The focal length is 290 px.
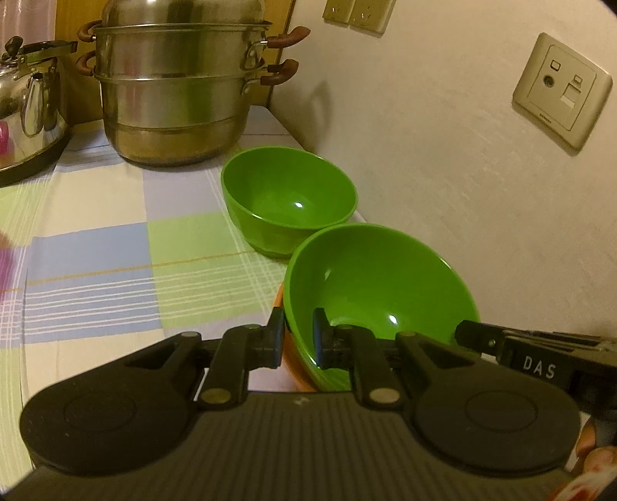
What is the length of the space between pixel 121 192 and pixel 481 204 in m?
0.460

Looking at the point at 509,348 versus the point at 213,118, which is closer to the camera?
the point at 509,348

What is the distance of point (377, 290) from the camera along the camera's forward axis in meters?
0.243

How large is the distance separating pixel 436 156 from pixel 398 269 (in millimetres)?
165

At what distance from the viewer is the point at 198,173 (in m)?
0.418

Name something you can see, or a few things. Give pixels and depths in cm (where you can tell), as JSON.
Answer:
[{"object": "orange plate", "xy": [291, 370]}, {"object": "big bowl", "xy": [380, 285], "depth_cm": 24.2}, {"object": "small bowl", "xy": [289, 200], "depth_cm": 37.8}, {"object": "worktop", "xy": [116, 239], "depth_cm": 29.6}]

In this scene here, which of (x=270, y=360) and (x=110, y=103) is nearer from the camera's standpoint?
(x=270, y=360)

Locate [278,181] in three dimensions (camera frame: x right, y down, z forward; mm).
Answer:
(-27, -81, 371)

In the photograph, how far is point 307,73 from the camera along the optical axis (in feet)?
1.677

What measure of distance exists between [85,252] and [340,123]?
1.396ft

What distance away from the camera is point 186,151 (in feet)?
1.281

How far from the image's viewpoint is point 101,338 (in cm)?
21.4

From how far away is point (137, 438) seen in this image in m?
0.041

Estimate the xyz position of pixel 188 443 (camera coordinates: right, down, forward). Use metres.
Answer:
(-0.022, 0.039, 0.043)

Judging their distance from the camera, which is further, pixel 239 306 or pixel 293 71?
pixel 293 71

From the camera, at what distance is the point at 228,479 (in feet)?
0.117

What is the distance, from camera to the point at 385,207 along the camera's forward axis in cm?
39.8

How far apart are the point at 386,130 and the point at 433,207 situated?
13.0cm
